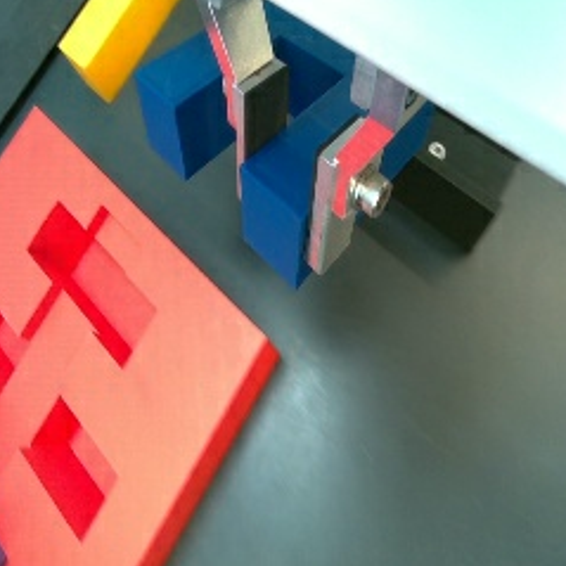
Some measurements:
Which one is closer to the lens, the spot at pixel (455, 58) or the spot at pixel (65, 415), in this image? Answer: The spot at pixel (455, 58).
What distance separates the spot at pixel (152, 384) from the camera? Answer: 213 mm.
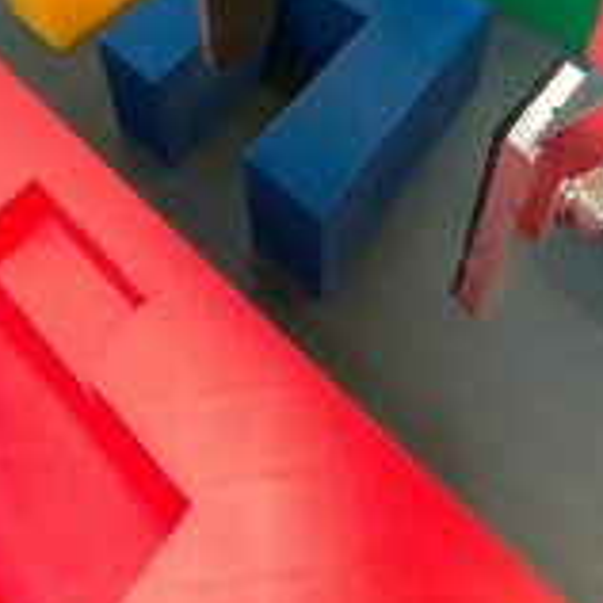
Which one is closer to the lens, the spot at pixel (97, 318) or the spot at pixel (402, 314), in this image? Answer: The spot at pixel (97, 318).
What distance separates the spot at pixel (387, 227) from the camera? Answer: 202 mm.
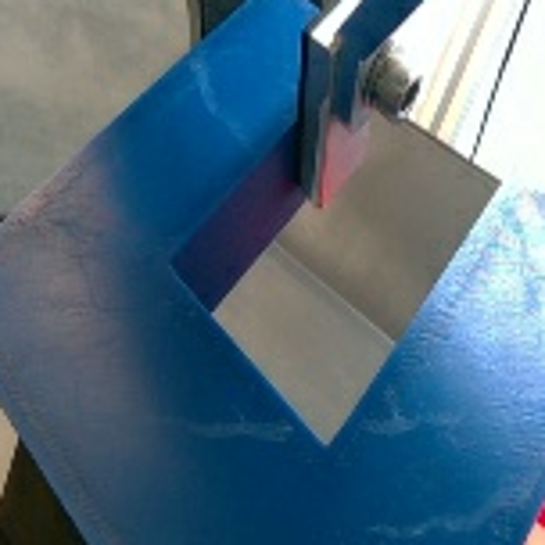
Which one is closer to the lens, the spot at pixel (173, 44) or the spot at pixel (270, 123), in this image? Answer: The spot at pixel (270, 123).
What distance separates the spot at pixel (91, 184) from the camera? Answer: 113 mm.
